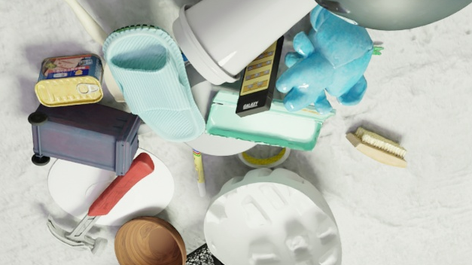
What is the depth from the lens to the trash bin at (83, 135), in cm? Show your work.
Opposite edges: (29, 123), (139, 141)
Actual size across the line of sight ≈ 18.0 cm
Apparent size = √((139 - 29)² + (141 - 123)²) = 111 px
Focal length ≈ 690 px
Distance from the camera = focal length × actual size / apparent size = 690 × 18.0 / 111 = 111.9 cm
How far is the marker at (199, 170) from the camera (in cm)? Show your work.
Opposite edges: (196, 150), (203, 197)
Actual size across the line of sight ≈ 8.8 cm
Apparent size = √((203 - 196)² + (197 - 150)²) = 48 px
Distance from the camera = focal length × actual size / apparent size = 690 × 8.8 / 48 = 126.5 cm
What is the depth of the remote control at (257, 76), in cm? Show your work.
Opposite edges: (280, 37), (264, 111)
Actual size across the line of sight ≈ 11.2 cm
Apparent size = √((280 - 264)² + (111 - 37)²) = 76 px
Distance from the camera = focal length × actual size / apparent size = 690 × 11.2 / 76 = 101.7 cm
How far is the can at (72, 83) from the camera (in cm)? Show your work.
Opposite edges: (34, 87), (102, 87)
Actual size across the line of sight ≈ 10.5 cm
Apparent size = 102 - 34 = 68 px
Distance from the camera = focal length × actual size / apparent size = 690 × 10.5 / 68 = 106.5 cm
